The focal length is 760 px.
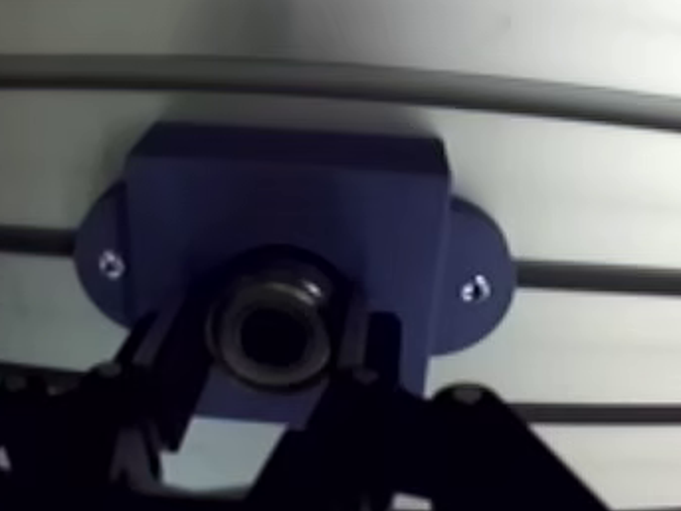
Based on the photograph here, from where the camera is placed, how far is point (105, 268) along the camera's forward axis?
0.650 feet

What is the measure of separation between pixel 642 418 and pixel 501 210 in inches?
3.68

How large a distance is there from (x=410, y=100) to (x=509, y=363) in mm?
85

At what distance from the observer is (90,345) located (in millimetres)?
224

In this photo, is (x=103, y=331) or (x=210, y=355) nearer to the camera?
(x=210, y=355)

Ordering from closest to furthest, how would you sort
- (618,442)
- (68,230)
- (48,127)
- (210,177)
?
1. (210,177)
2. (48,127)
3. (68,230)
4. (618,442)

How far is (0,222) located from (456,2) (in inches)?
5.50

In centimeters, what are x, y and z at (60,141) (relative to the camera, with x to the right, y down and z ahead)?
(-7.6, -3.0, 19.3)

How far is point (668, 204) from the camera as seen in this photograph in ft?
0.632

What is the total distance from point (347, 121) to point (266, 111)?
2.0cm

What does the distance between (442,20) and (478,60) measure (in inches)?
0.52

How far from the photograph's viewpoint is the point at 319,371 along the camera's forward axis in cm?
17.9

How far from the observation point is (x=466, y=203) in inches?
7.53

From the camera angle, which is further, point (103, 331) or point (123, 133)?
point (103, 331)

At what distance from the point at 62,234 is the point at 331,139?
0.088 m

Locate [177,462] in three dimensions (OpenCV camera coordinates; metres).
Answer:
(-0.056, 0.069, 0.245)

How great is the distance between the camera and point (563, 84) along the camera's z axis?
18.5 centimetres

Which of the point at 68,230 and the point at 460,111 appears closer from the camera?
the point at 460,111

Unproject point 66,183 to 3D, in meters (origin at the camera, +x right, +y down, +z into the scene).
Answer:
(-0.076, -0.020, 0.199)

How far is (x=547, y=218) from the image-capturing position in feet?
0.646

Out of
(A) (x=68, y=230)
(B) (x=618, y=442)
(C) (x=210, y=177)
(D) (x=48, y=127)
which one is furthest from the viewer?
(B) (x=618, y=442)

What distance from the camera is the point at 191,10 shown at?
0.575 feet

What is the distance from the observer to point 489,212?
7.75 inches
